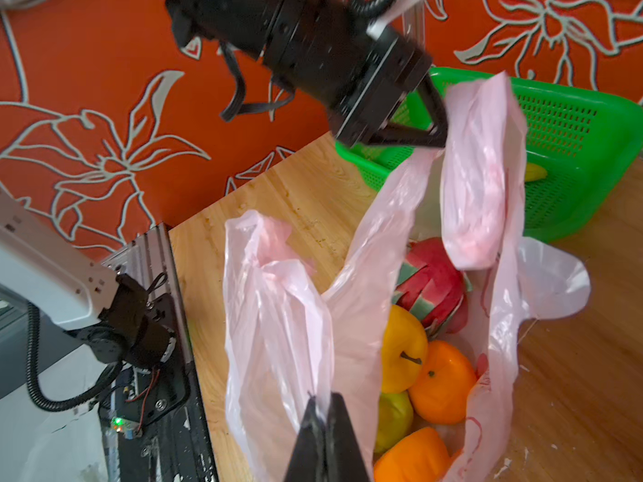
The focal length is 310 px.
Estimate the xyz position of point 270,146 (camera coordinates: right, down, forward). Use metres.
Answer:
(-0.122, -0.213, 0.737)

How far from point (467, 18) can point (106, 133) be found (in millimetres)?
732

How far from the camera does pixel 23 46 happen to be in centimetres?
45.8

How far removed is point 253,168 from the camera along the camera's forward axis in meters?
0.748

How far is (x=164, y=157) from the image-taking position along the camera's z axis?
638mm

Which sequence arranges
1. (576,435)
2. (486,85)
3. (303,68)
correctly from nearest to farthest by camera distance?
(303,68), (486,85), (576,435)

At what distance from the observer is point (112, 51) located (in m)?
0.508

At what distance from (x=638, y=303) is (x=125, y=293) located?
24.09 inches

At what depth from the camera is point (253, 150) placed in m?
0.722

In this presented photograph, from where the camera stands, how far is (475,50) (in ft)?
2.065

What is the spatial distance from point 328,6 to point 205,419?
0.452 m

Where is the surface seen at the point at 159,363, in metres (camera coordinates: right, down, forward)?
(-0.241, 0.171, 0.466)

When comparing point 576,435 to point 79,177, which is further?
point 79,177

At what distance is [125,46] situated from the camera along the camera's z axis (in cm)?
51.3

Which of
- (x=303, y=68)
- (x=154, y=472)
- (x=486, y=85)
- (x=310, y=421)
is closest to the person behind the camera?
(x=310, y=421)

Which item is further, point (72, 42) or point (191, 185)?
point (191, 185)

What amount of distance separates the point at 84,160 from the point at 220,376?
0.458 meters

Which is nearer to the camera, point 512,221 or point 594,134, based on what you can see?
point 512,221

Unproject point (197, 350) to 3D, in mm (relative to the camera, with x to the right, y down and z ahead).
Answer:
(-190, 157, 477)

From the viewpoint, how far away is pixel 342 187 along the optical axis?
0.601 m

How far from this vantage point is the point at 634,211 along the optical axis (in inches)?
15.80

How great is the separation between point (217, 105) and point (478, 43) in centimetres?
54.9

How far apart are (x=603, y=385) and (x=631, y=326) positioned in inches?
2.90
